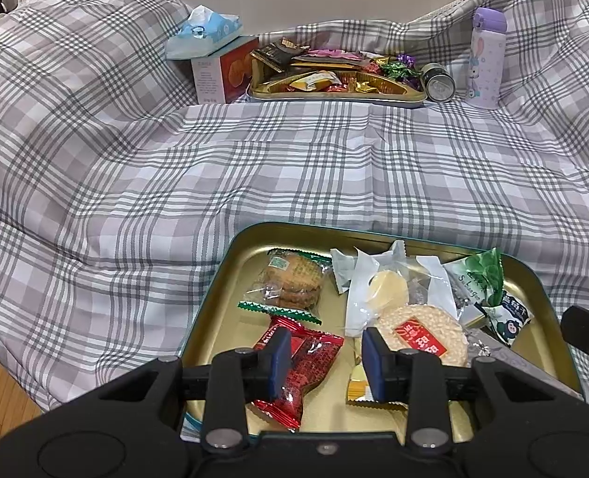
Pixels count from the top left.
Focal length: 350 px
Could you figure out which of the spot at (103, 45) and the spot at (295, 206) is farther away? spot at (103, 45)
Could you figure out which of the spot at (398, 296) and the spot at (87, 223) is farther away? spot at (87, 223)
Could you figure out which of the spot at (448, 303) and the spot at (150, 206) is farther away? spot at (150, 206)
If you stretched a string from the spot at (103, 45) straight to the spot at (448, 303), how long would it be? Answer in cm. 58.0
